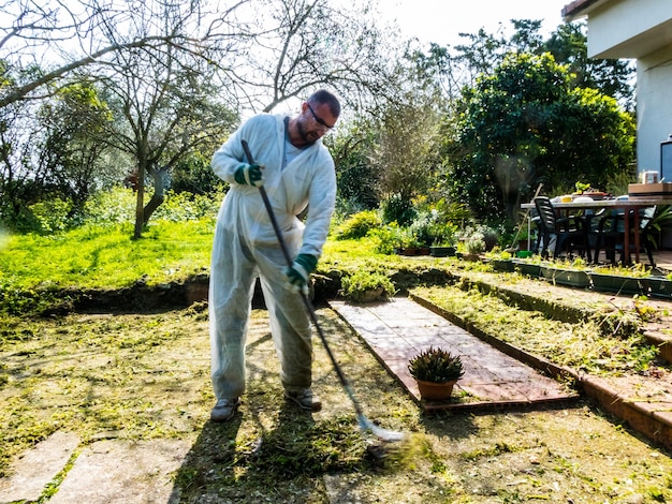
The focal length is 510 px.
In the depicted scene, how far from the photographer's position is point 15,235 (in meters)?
10.4

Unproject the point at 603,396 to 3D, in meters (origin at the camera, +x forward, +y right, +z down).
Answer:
(2.96, 1.57, 0.84)

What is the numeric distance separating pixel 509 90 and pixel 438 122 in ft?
11.7

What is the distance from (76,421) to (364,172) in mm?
15875

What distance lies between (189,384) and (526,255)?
205 inches

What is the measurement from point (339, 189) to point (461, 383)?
1521 cm

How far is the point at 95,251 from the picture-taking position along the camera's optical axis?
8305mm

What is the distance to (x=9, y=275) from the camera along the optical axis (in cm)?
640

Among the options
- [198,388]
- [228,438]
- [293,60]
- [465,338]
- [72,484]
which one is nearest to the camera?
[72,484]

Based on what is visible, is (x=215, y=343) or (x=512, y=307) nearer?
(x=215, y=343)

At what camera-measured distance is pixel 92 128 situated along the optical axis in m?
9.13

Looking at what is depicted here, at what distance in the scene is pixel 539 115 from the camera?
1071 cm

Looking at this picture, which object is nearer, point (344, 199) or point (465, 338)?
point (465, 338)

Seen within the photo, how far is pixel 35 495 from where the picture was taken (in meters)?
2.15

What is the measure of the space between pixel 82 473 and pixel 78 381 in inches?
56.4

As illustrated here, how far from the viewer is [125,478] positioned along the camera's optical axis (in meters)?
2.29

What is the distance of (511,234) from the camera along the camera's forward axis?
9812mm

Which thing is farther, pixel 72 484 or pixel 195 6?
pixel 195 6

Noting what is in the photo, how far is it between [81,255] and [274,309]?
5945mm

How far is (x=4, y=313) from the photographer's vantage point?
540cm

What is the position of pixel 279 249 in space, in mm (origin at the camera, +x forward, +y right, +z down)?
(3049, -340, -16)

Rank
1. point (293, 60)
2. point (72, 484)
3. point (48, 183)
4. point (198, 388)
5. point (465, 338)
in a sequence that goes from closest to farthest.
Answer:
point (72, 484) < point (198, 388) < point (465, 338) < point (293, 60) < point (48, 183)

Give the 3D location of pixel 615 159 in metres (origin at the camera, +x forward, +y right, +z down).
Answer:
(10.82, 5.99, -1.99)
